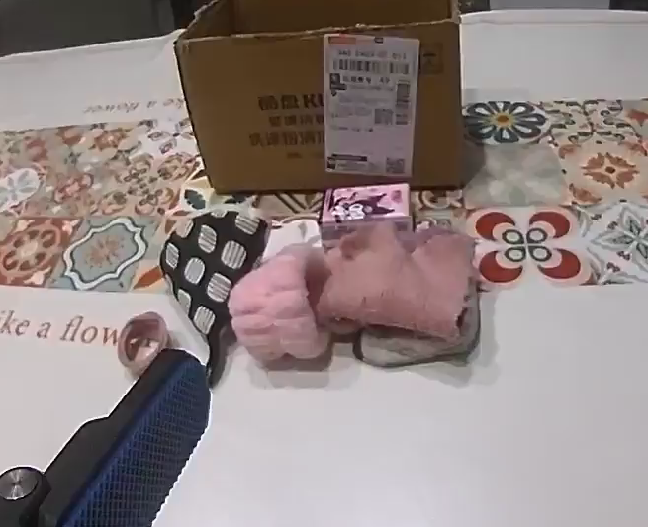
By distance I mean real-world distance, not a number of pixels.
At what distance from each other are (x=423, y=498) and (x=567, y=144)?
0.371m

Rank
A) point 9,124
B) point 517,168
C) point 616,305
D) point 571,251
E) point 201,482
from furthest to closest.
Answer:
point 9,124, point 517,168, point 571,251, point 616,305, point 201,482

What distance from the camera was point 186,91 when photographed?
48.5cm

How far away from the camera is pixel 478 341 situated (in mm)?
384

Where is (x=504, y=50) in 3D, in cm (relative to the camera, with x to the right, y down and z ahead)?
(22.3, -26.8, 71.1)

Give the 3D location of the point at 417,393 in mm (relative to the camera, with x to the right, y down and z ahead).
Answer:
(55, 80, 364)

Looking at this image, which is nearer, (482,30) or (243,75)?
(243,75)

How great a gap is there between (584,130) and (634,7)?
107.47 inches

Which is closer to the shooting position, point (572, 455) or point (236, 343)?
point (572, 455)

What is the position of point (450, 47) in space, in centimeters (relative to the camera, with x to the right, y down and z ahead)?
(9.0, -15.8, 42.1)

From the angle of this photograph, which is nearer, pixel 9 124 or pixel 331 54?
pixel 331 54

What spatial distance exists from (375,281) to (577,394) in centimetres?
14.2

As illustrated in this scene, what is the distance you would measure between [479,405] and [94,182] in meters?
0.452

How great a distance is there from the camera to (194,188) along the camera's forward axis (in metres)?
0.570

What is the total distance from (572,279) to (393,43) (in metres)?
0.217

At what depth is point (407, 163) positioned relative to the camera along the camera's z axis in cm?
49.5

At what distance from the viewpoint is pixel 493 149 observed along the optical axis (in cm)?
54.4

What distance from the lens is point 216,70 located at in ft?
1.528

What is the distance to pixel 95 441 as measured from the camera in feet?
0.296

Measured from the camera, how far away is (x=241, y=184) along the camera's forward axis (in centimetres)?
53.9

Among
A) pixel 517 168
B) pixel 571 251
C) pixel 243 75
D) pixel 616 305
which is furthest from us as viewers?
pixel 517 168

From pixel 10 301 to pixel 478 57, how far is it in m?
0.590

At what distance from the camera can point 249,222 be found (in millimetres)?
400
